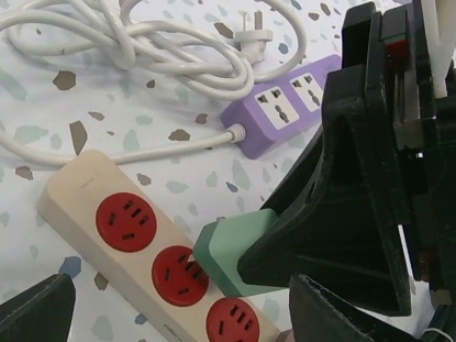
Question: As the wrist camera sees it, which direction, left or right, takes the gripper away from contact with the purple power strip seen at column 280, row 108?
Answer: left

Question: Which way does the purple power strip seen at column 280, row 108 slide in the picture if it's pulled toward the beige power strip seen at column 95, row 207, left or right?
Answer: left

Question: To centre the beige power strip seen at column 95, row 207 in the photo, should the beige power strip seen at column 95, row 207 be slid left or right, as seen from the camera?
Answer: right

